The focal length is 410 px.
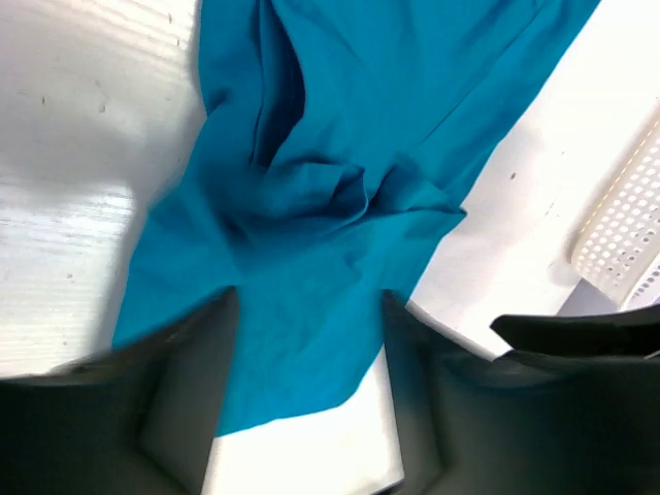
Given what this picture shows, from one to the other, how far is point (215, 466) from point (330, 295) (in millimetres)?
185

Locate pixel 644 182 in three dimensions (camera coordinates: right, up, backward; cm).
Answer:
(36.8, 7.9, -45.8)

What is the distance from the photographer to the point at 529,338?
0.258 meters

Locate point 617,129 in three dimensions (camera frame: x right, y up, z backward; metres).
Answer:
(0.304, 0.126, -0.412)

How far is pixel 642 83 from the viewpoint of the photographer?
38.9 cm

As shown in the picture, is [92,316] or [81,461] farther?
[92,316]

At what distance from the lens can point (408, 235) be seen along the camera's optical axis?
0.273m

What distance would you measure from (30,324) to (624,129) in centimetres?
53.5

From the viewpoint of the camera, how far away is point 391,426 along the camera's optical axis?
0.496 m

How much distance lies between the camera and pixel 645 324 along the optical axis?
0.234m

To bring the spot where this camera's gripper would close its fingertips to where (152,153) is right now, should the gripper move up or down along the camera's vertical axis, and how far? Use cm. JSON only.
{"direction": "up", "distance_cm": 5.7}

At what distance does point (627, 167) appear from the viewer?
476mm

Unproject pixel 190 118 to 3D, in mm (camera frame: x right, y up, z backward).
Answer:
(-55, 55, -167)

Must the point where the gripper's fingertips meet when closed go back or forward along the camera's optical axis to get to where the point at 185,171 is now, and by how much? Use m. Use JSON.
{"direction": "forward", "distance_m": 0.024}

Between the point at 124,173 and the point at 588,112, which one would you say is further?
the point at 588,112

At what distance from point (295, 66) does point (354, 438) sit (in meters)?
0.405

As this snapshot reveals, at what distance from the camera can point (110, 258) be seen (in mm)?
179

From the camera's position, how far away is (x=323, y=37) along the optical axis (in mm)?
166

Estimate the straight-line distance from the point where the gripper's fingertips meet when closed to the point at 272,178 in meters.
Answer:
0.063

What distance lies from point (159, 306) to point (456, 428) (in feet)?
0.500

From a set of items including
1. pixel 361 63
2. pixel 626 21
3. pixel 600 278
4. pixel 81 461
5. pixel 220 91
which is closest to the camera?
pixel 81 461

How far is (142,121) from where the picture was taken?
0.157 meters

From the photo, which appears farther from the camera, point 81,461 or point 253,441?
point 253,441

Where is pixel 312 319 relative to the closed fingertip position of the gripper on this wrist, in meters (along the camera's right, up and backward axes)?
(0.000, -0.025, -0.101)

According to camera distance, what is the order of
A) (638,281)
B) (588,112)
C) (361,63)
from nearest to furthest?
(361,63) → (588,112) → (638,281)

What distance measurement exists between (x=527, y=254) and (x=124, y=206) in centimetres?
42.6

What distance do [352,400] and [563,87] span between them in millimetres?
328
